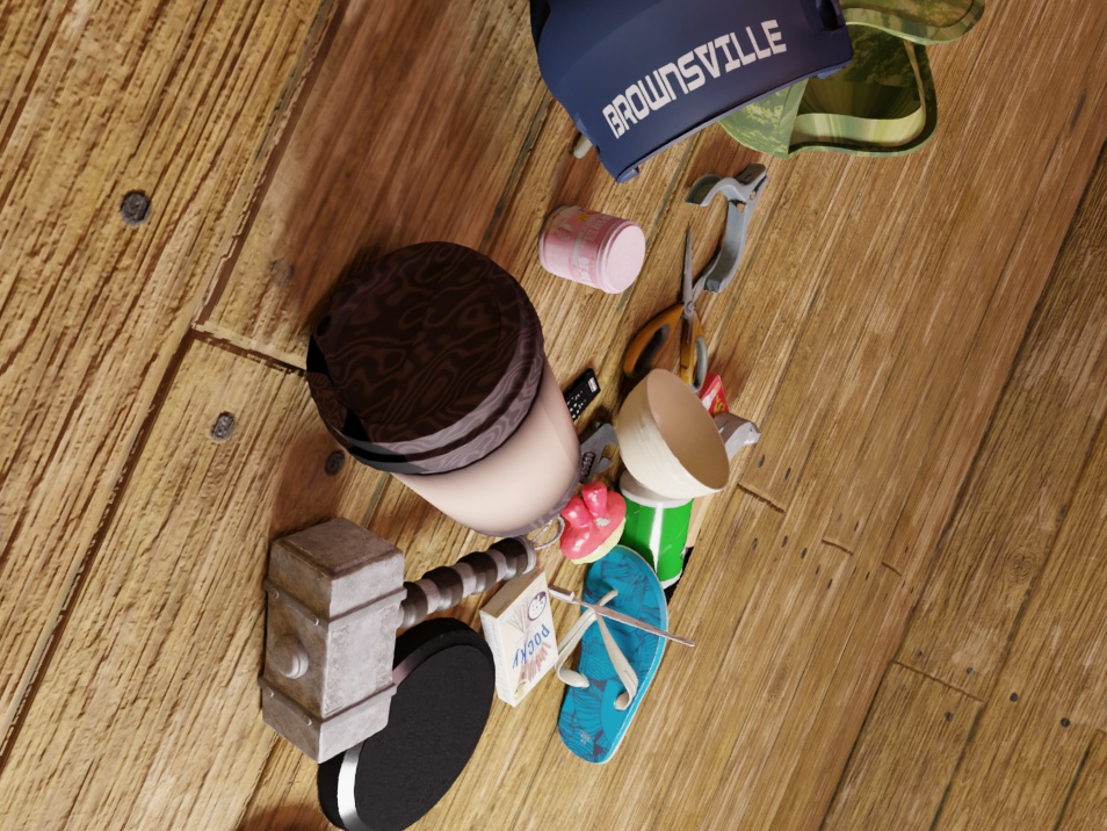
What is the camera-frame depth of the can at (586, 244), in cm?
97.2
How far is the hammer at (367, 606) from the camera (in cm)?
93.7
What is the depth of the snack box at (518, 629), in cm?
115.4
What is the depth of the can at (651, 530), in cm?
125.4
